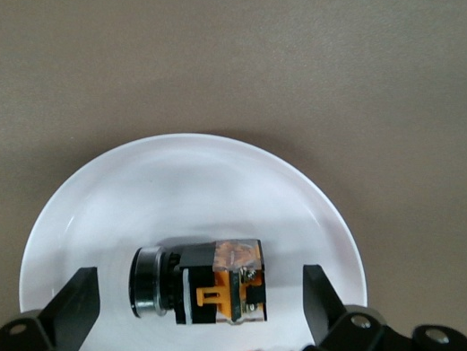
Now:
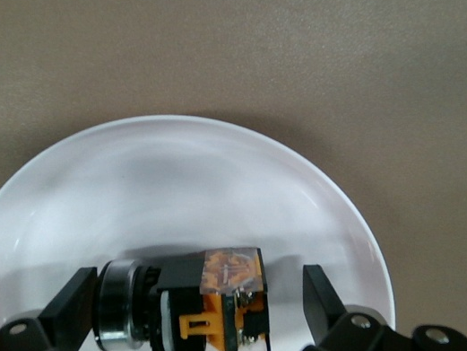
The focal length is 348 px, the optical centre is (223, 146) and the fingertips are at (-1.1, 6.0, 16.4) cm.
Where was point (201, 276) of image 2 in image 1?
[213, 259]
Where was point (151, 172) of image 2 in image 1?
[173, 178]
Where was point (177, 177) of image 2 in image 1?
[194, 181]
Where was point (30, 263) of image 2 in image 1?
[76, 248]
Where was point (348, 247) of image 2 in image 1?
[330, 240]
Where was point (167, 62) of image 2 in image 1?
[187, 90]
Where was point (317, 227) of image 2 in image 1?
[306, 224]
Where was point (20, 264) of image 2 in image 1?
[68, 249]
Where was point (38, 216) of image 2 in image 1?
[83, 212]
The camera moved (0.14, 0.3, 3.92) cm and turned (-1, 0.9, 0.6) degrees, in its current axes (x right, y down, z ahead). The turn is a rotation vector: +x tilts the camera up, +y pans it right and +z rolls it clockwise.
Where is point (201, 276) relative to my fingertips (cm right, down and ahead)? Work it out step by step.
In image 1: (213, 259)
Lens distortion: small
Without the rotation = (213, 259) rotated by (1, -0.9, -0.6) degrees = (209, 253)
Disparity in y = 253 - 276 = -23 px
Pixels from centre = 253 - 146 = 107 px
Depth = (focal length × move down - pixels from centre × move ahead) / disparity = (348 × 0.3 - 107 × 3.92) / (-23) = (104.4 - 419.44) / (-23) = -315.04 / (-23) = 13.7 cm
Right of the camera = (x - centre x) × depth / focal length = (201 - 223) × 13.7 / 348 = -0.9 cm
Down from the camera = (y - centre y) × depth / focal length = (276 - 146) × 13.7 / 348 = 5.1 cm
From the fingertips = (right, down, depth) - fingertips = (-0.9, 5.1, 13.7) - (-1.1, 6.0, 16.4) = (0.2, -0.9, -2.7) cm
Between the fingers? maybe
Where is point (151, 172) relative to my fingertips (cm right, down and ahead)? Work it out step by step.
In image 1: (173, 178)
Lens distortion: small
Without the rotation = (173, 178) rotated by (1, -0.9, -0.6) degrees = (168, 173)
Disparity in x = 168 - 151 = 17 px
Pixels from centre = 168 - 223 = -55 px
Depth = (focal length × move right - pixels from centre × move ahead) / disparity = (348 × 0.14 - (-55) × 3.92) / 17 = (48.72 - (-215.6)) / 17 = 264.32 / 17 = 15.5 cm
Right of the camera = (x - centre x) × depth / focal length = (151 - 223) × 15.5 / 348 = -3.2 cm
Down from the camera = (y - centre y) × depth / focal length = (172 - 146) × 15.5 / 348 = 1.2 cm
From the fingertips = (right, down, depth) - fingertips = (-3.2, 1.2, 15.5) - (-1.1, 6.0, 16.4) = (-2.1, -4.8, -0.9) cm
Between the fingers? no
